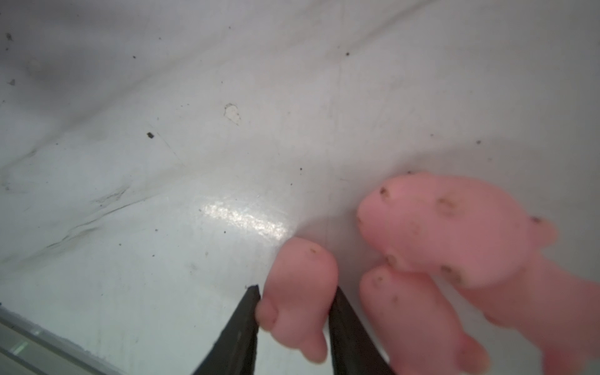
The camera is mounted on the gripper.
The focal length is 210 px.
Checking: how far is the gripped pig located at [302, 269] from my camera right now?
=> ~80 millimeters.
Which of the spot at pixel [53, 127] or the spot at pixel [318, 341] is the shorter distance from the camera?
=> The spot at pixel [318, 341].
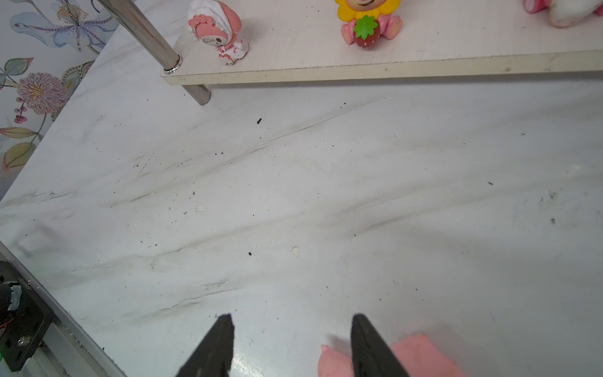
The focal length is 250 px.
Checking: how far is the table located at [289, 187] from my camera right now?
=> ~273 millimeters.
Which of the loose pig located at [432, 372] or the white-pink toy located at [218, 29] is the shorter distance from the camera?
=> The loose pig.
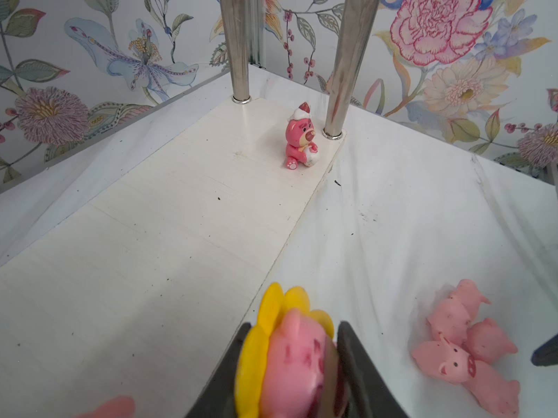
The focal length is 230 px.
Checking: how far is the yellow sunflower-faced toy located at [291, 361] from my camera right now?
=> ~72 millimeters.
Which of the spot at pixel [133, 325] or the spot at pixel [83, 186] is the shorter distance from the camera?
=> The spot at pixel [133, 325].
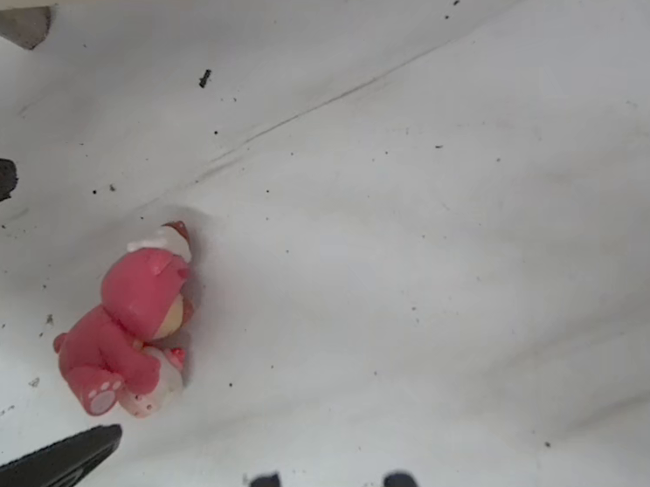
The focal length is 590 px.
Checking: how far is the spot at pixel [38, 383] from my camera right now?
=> ~267 millimeters.
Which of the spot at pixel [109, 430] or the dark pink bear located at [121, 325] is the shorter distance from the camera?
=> The spot at pixel [109, 430].
